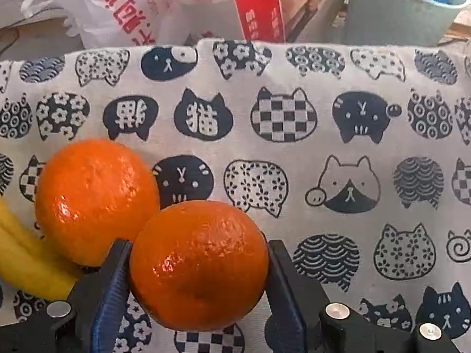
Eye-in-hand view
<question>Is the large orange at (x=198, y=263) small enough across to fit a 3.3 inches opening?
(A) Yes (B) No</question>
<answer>A</answer>
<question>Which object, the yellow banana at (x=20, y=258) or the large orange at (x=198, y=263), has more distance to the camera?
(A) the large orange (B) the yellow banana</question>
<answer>B</answer>
